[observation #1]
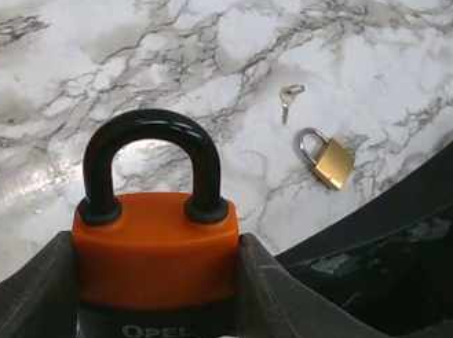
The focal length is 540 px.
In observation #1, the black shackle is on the left.
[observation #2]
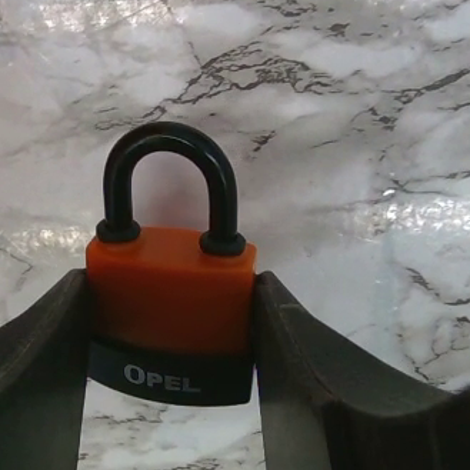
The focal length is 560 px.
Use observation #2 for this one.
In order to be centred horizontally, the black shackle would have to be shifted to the right.
